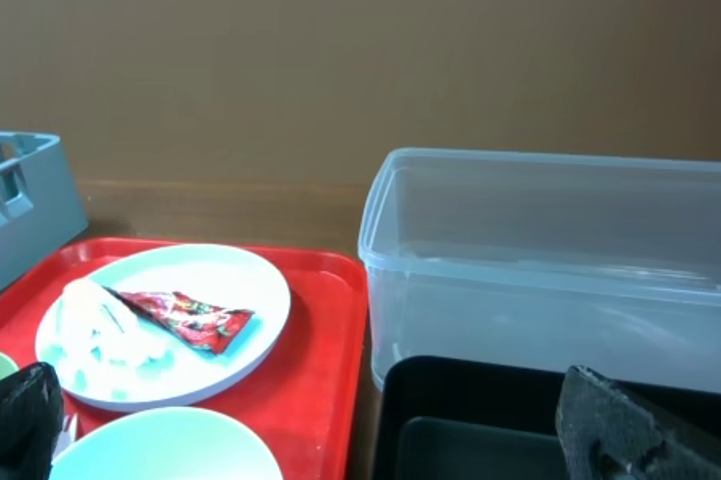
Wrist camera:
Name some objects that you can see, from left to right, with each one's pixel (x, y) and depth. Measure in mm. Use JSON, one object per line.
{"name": "crumpled white napkin", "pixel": [96, 330], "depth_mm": 381}
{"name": "red snack wrapper", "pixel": [200, 326], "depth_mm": 384}
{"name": "white plate", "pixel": [212, 275], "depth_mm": 450}

